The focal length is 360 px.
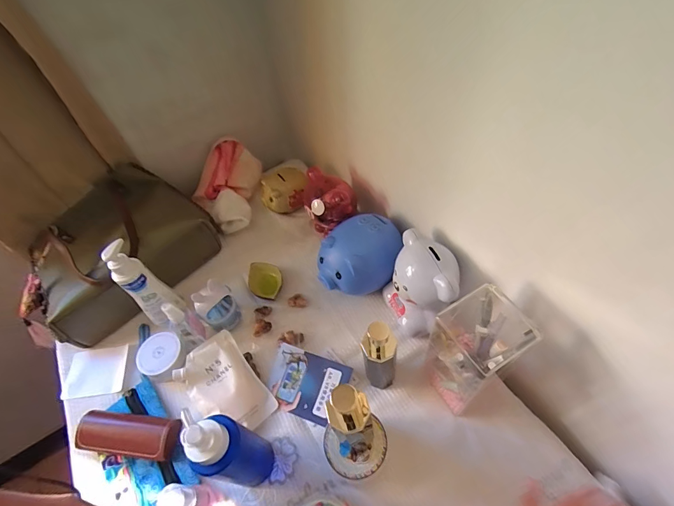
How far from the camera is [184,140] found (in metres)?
0.90

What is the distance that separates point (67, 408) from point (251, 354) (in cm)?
33.4

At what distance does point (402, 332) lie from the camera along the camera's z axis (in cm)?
63.2

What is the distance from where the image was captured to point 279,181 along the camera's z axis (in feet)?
2.60

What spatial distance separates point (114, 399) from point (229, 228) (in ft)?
1.25

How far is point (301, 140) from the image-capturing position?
1.19 m

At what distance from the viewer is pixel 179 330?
2.040 feet

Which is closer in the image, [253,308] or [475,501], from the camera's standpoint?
[475,501]

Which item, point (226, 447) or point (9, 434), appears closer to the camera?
point (226, 447)

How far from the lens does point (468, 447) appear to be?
53.2 centimetres

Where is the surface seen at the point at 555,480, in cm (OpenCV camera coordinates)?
(29.7, 30.9, 49.6)

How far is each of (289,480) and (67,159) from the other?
0.69 metres

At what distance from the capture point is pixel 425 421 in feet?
1.84

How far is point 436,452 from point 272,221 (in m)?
0.55

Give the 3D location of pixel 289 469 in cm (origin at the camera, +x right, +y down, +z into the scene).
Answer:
(-7.0, 31.9, 53.8)

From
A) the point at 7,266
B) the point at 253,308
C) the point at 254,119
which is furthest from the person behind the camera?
the point at 254,119

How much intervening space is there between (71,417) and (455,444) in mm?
640

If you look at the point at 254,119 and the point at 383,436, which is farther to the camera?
the point at 254,119

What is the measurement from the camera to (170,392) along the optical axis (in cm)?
62.7

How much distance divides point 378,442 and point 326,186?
486mm

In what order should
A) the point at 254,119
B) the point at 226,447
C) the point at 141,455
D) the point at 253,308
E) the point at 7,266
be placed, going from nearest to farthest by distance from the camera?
the point at 226,447 → the point at 141,455 → the point at 253,308 → the point at 7,266 → the point at 254,119

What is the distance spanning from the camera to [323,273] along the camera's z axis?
25.65 inches

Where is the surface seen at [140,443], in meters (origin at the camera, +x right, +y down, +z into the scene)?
(-0.298, 0.290, 0.554)
